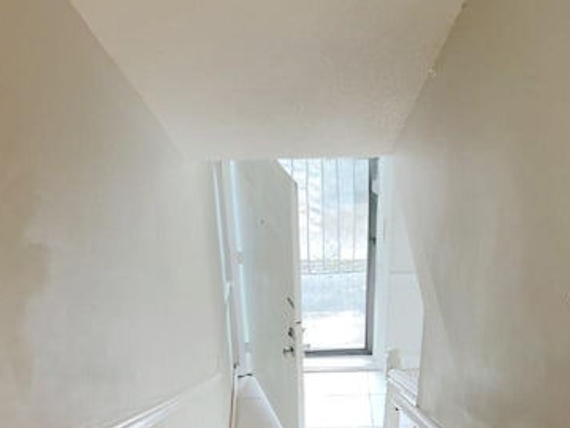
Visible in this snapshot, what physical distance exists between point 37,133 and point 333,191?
364 cm

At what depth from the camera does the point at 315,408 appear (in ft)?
16.0

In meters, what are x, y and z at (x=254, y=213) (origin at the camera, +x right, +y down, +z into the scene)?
(-0.20, 0.00, 4.42)

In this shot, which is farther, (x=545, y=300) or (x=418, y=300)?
(x=418, y=300)

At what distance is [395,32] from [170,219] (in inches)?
51.0

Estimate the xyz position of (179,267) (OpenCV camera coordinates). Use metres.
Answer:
(-0.44, 0.23, 2.80)

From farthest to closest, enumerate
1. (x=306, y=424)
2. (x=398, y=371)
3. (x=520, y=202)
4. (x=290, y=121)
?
(x=306, y=424) > (x=398, y=371) > (x=290, y=121) > (x=520, y=202)

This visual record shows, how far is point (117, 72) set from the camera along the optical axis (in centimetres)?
184

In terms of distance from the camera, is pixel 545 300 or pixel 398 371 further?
pixel 398 371

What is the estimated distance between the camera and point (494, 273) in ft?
4.23

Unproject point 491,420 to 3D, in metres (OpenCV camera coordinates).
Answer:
(0.45, 0.45, 1.39)

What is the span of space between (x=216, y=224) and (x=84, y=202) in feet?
8.64

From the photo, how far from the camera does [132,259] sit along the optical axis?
1.98m

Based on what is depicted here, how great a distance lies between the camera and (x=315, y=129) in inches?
96.6

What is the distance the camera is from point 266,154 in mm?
2826

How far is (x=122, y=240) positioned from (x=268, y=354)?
9.80 ft

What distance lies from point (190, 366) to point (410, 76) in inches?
66.9

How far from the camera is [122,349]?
184 centimetres

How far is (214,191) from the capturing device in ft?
13.7

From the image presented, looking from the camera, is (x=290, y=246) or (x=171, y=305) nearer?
(x=171, y=305)

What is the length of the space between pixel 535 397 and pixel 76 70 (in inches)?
45.9

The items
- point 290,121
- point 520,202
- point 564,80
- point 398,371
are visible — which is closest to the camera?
point 564,80

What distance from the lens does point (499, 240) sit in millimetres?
1254
